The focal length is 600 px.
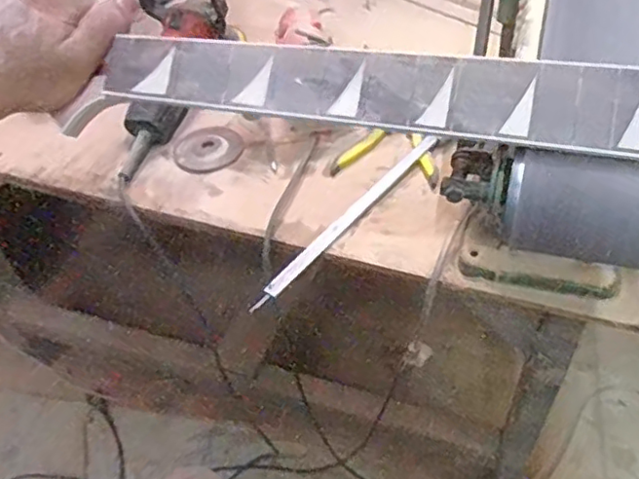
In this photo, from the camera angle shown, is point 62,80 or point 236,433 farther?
point 236,433

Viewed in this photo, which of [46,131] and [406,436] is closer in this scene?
[46,131]

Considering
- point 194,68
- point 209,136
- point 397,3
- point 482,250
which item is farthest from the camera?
point 397,3

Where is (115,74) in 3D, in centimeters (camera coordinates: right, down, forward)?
(-13.3, -10.9, 41.0)

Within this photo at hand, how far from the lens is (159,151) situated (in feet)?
2.642

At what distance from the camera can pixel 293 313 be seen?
1.254 meters

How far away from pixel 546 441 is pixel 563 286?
0.749 meters

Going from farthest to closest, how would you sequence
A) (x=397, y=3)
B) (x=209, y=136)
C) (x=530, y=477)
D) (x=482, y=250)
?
1. (x=530, y=477)
2. (x=397, y=3)
3. (x=209, y=136)
4. (x=482, y=250)

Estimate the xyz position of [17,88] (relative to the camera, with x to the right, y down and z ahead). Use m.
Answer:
(-0.196, -0.098, 0.411)

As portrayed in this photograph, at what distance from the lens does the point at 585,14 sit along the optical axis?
1.433ft

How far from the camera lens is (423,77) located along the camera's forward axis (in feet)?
1.182

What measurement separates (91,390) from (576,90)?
130.2cm

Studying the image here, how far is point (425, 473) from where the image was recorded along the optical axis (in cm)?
117.1

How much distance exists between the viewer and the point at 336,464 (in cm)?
117.9

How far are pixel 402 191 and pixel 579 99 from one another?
0.376m

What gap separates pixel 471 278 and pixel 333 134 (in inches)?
11.32

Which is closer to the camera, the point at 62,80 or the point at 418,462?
the point at 62,80

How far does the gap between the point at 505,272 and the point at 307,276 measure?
0.681 m

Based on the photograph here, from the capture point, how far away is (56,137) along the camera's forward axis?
853 mm

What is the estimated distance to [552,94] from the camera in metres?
0.338

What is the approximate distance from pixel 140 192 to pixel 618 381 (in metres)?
1.058

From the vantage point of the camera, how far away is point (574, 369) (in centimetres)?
127.7

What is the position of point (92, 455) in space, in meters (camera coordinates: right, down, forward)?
(-0.466, 0.446, 1.277)
